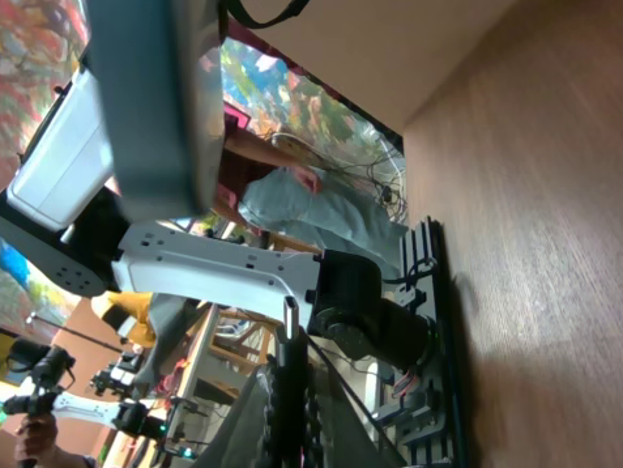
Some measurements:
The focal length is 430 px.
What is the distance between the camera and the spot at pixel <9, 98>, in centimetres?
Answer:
252.4 centimetres
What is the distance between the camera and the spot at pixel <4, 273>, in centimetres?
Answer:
357.0 centimetres
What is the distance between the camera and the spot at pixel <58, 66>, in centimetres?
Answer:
238.5 centimetres
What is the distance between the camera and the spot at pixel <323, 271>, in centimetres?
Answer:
41.6 centimetres
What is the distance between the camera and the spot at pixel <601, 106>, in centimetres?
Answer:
44.4 centimetres
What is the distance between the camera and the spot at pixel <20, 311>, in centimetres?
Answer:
389.4 centimetres
